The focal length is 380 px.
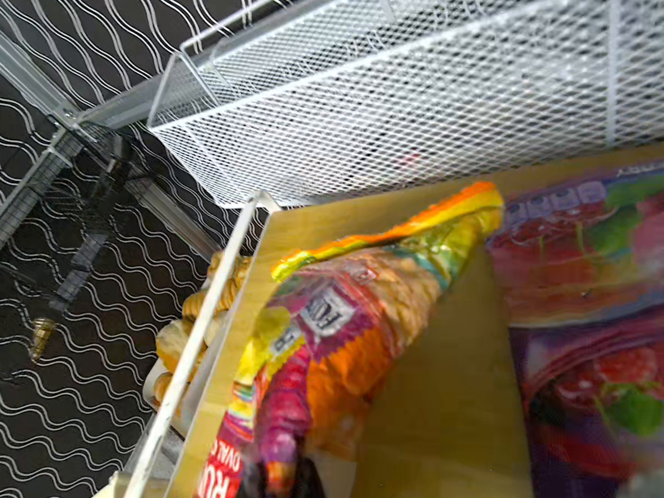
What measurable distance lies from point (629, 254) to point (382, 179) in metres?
0.15

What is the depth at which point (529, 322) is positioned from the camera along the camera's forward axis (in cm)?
14.2

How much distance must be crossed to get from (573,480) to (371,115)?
0.18 metres

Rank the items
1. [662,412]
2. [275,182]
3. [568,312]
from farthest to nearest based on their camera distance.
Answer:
[275,182]
[568,312]
[662,412]

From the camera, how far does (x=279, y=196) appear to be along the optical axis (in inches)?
12.94

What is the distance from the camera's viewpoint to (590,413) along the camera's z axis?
11.9 cm

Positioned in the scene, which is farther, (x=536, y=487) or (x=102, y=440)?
(x=102, y=440)

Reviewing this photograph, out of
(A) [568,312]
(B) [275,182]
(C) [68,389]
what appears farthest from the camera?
(C) [68,389]

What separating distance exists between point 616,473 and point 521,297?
55 mm

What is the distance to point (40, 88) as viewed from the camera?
54.4cm

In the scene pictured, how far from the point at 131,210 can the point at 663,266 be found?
76.3 centimetres

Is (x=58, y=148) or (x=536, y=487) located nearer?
(x=536, y=487)

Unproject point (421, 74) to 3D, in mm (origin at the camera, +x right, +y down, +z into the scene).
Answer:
(42, -80, 198)

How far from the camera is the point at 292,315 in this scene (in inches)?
4.18

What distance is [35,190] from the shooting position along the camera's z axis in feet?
1.77

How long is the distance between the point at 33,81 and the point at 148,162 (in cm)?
20.3

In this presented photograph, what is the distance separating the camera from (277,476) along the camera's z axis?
74 millimetres

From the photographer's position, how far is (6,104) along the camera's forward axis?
0.52 meters

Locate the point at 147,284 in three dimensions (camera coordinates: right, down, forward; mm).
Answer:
(-388, 69, 735)

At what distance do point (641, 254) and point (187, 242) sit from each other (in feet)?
2.62

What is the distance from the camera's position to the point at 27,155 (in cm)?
54.4

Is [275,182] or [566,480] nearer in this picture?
[566,480]

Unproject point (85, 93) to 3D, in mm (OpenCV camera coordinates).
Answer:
(-390, -230, 553)
